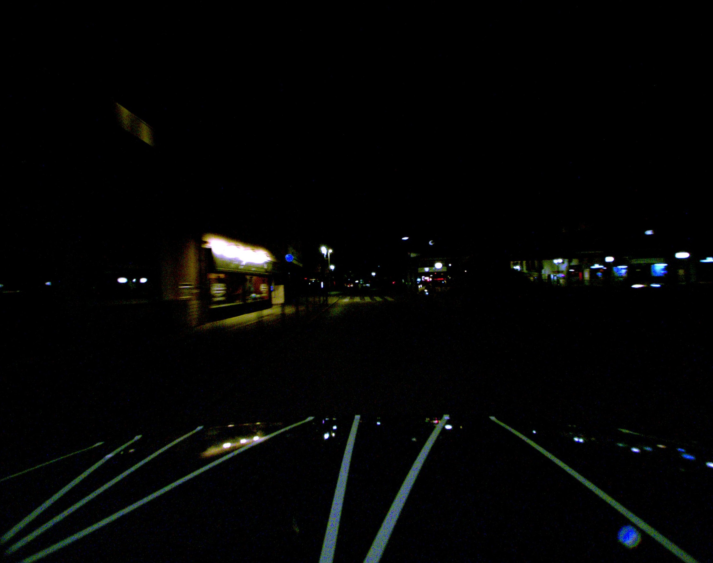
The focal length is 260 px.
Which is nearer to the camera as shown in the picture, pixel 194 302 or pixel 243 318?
pixel 194 302

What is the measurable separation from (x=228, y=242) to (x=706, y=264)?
55.5 m

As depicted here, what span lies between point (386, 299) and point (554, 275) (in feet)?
146

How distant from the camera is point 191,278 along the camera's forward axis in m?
9.61

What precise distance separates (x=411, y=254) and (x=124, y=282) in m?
19.4

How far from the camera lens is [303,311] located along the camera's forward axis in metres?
15.3

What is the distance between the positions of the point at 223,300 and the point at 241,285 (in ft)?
4.21

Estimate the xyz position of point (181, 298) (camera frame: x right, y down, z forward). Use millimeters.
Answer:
(-6061, 599, 9102)

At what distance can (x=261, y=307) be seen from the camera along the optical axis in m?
15.4

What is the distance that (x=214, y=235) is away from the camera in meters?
11.0

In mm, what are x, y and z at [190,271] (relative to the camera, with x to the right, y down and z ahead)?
(-6066, -359, 9636)

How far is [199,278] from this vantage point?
395 inches

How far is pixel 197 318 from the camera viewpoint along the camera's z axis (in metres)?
9.83

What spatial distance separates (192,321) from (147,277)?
2.07 metres

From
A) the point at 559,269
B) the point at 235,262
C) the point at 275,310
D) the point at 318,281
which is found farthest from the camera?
the point at 318,281

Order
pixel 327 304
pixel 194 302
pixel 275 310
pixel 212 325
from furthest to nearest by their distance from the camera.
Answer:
pixel 327 304
pixel 275 310
pixel 212 325
pixel 194 302

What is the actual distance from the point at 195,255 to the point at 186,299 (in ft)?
5.65

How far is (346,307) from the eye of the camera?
1720 cm

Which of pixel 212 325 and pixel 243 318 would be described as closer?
pixel 212 325

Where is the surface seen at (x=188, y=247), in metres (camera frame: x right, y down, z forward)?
(-6.09, -1.24, 9.52)

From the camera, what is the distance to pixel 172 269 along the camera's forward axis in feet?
28.7

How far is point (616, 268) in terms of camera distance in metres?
38.2

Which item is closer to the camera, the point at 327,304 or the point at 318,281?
the point at 327,304
